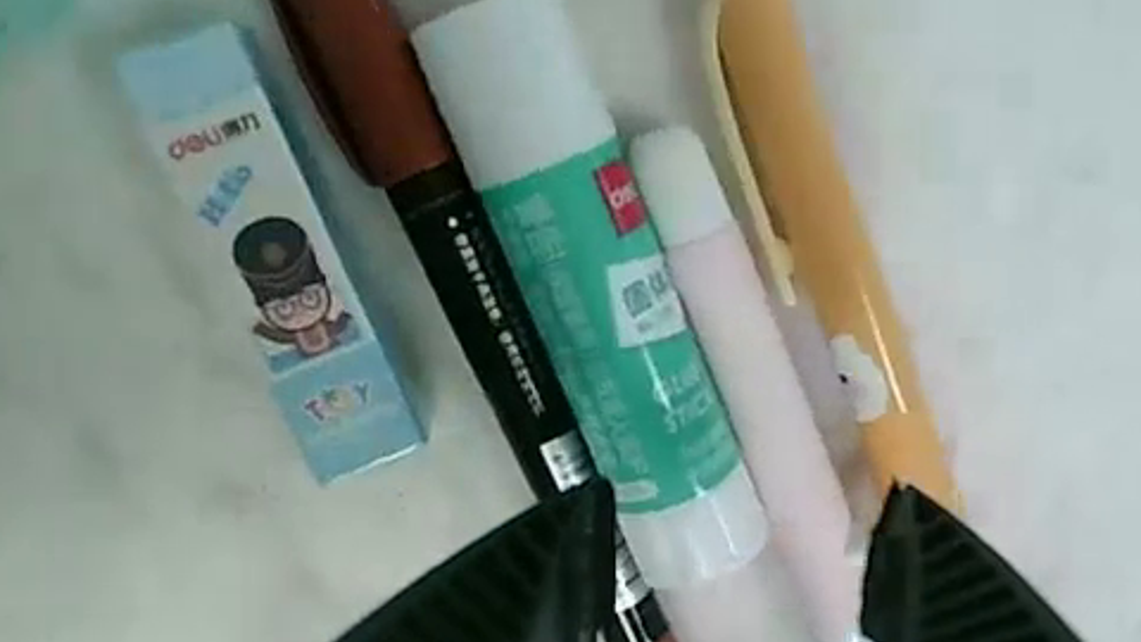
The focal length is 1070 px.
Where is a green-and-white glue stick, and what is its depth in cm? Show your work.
Pixel: (583, 279)
Opposite edges: (478, 0), (721, 573)
Span in pixels = √((721 - 478)² + (573 - 0)²) = 622 px
Real span ≈ 8.7 cm
Distance from the camera = focal length · real span / span in pixels = 1070 · 8.7 / 622 = 15.0 cm
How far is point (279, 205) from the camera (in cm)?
13.9
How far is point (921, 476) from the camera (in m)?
0.165
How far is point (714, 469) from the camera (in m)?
0.155
